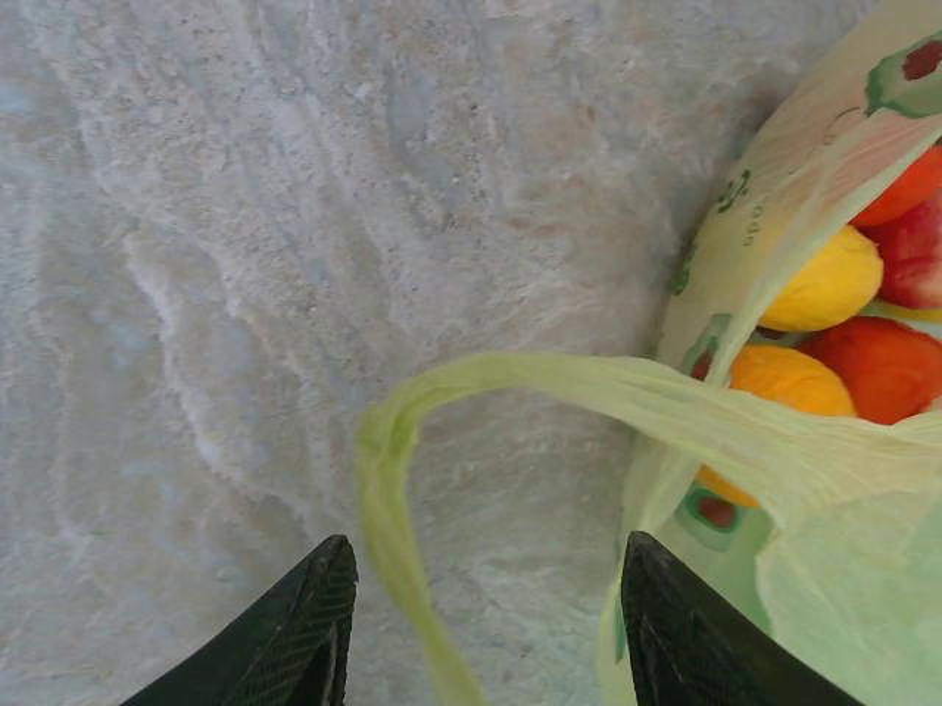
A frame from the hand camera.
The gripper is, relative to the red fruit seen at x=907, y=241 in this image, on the left.
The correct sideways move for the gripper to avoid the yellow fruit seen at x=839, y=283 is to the left.
